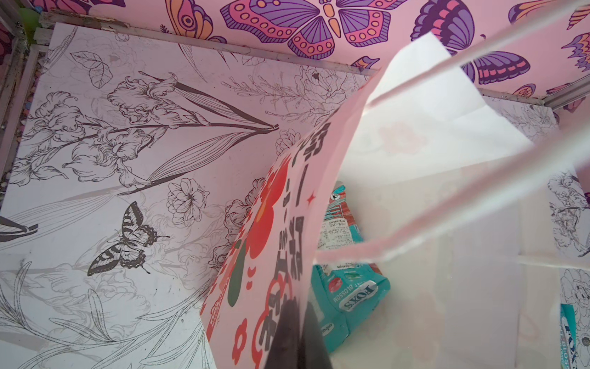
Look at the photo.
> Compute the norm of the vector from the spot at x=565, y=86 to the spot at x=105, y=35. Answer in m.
1.054 m
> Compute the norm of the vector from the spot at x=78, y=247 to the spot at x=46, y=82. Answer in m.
0.223 m
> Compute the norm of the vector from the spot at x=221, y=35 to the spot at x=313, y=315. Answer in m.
0.478 m
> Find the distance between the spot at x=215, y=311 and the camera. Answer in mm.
204 mm
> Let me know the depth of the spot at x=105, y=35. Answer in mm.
370 mm
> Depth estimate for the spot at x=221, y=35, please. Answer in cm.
43.1 cm
